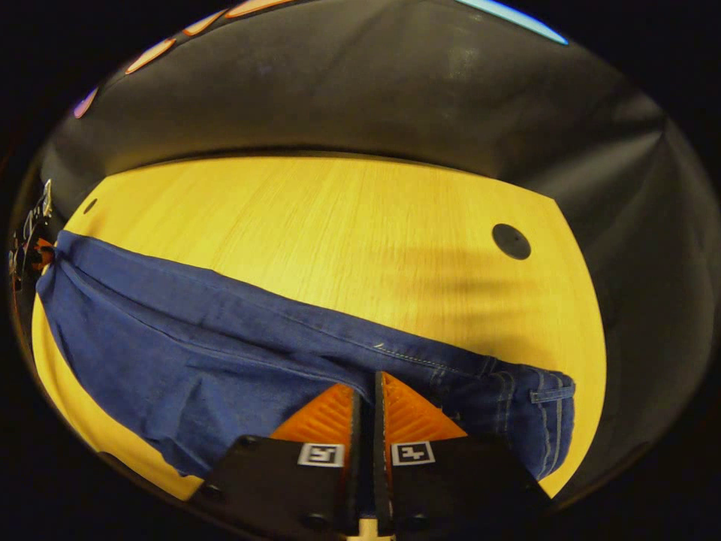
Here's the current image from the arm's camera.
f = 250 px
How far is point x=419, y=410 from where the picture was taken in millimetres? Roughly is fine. 94 mm
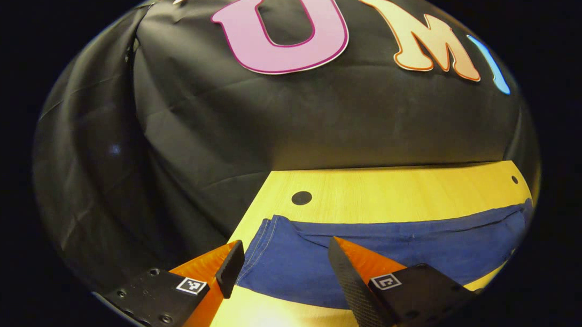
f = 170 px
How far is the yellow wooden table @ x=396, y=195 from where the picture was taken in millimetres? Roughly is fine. 368 mm
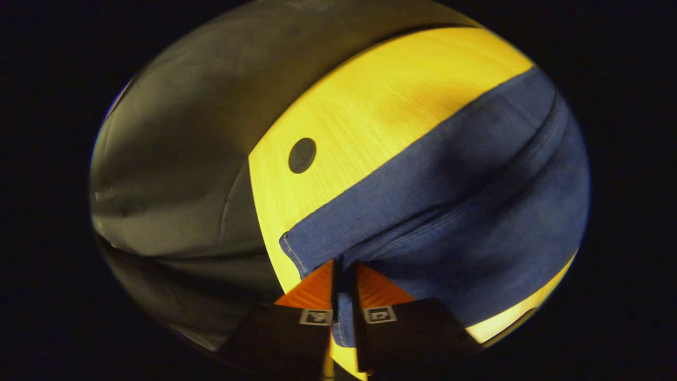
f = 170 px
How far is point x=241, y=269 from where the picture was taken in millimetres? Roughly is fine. 470 mm
